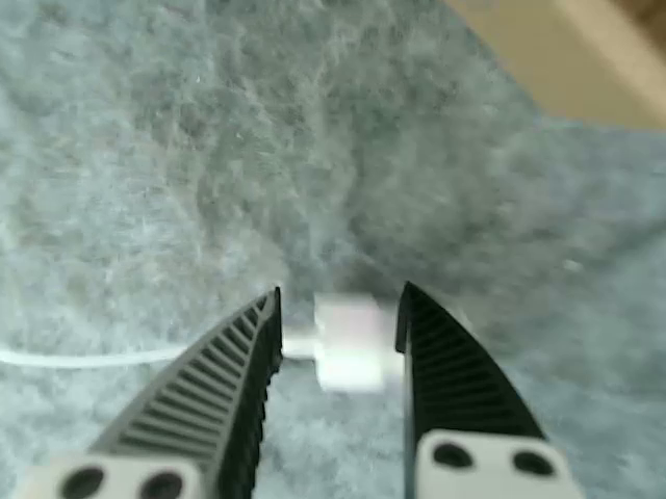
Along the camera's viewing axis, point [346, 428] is 146 mm out.
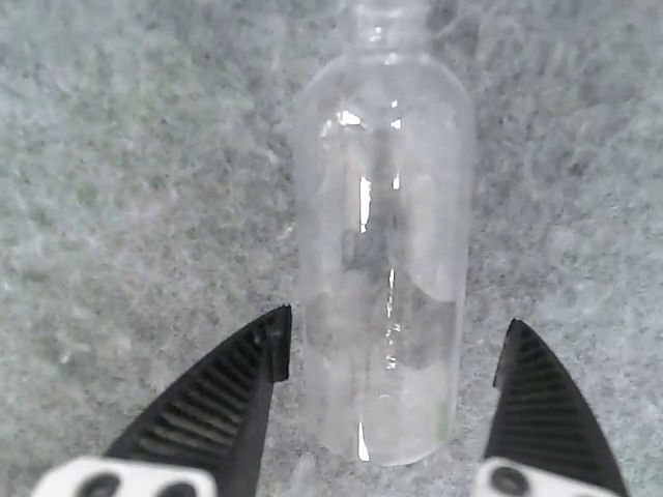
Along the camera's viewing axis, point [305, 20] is 121 mm out.
